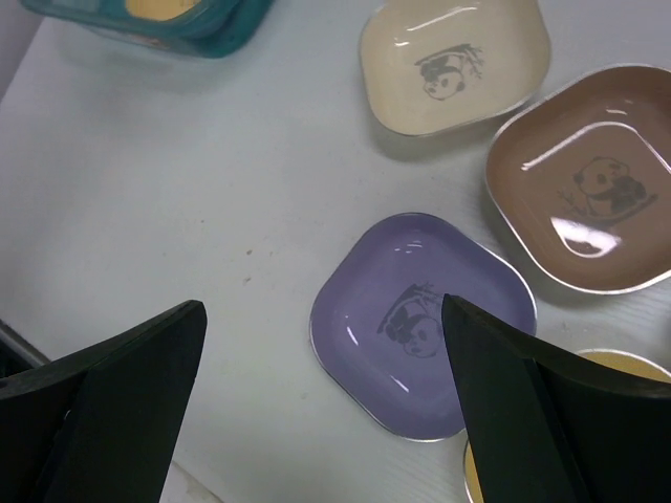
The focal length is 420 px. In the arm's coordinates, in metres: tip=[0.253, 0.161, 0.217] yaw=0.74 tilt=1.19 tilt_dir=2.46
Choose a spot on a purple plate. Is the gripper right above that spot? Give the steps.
Purple plate: at (419, 320)
Going straight down, the gripper lands at: (420, 344)
Offset right in the image ≈ 0.000 m
Offset up in the image ≈ 0.019 m
Image right, in the arm's axes = (cos(yaw), sin(yaw)) = (cos(0.74), sin(0.74)) = (0.738, 0.674)
Image up, in the arm's axes = (-sin(yaw), cos(yaw)) = (-0.674, 0.738)
Move = offset right × image right + offset up × image up = 0.000 × (0.738, 0.674) + 0.019 × (-0.674, 0.738) = (-0.013, 0.014) m
Target = tip + move = (0.253, 0.161) + (-0.013, 0.014) = (0.240, 0.175) m
Distance to move = √((-0.013)² + 0.014²) = 0.019 m
Lined up (within 0.02 m)? 0.019 < 0.02, so yes
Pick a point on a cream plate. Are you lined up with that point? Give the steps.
Cream plate: at (456, 63)
Going straight down, the gripper lands at: (420, 344)
Offset right in the image ≈ 0.050 m
Offset up in the image ≈ 0.240 m
Image right, in the arm's axes = (cos(yaw), sin(yaw)) = (cos(0.74), sin(0.74)) = (0.738, 0.674)
Image up, in the arm's axes = (-sin(yaw), cos(yaw)) = (-0.674, 0.738)
Move = offset right × image right + offset up × image up = 0.050 × (0.738, 0.674) + 0.240 × (-0.674, 0.738) = (-0.125, 0.211) m
Target = tip + move = (0.253, 0.161) + (-0.125, 0.211) = (0.128, 0.372) m
Distance to move = √((-0.125)² + 0.211²) = 0.245 m
Lined up (within 0.02 m)? 0.245 ≥ 0.02, so no
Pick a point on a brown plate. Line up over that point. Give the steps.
Brown plate: at (587, 178)
Going straight down, the gripper lands at: (420, 344)
Offset right in the image ≈ 0.131 m
Offset up in the image ≈ 0.114 m
Image right, in the arm's axes = (cos(yaw), sin(yaw)) = (cos(0.74), sin(0.74)) = (0.738, 0.674)
Image up, in the arm's axes = (-sin(yaw), cos(yaw)) = (-0.674, 0.738)
Move = offset right × image right + offset up × image up = 0.131 × (0.738, 0.674) + 0.114 × (-0.674, 0.738) = (0.020, 0.172) m
Target = tip + move = (0.253, 0.161) + (0.020, 0.172) = (0.273, 0.333) m
Distance to move = √(0.020² + 0.172²) = 0.173 m
Lined up to begin with (within 0.02 m)? 0.173 ≥ 0.02, so no
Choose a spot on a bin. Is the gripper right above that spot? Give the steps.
Bin: at (210, 27)
Going straight down, the gripper lands at: (420, 344)
Offset right in the image ≈ -0.178 m
Offset up in the image ≈ 0.314 m
Image right, in the arm's axes = (cos(yaw), sin(yaw)) = (cos(0.74), sin(0.74)) = (0.738, 0.674)
Image up, in the arm's axes = (-sin(yaw), cos(yaw)) = (-0.674, 0.738)
Move = offset right × image right + offset up × image up = -0.178 × (0.738, 0.674) + 0.314 × (-0.674, 0.738) = (-0.343, 0.112) m
Target = tip + move = (0.253, 0.161) + (-0.343, 0.112) = (-0.090, 0.273) m
Distance to move = √((-0.343)² + 0.112²) = 0.361 m
Lined up (within 0.02 m)? 0.361 ≥ 0.02, so no
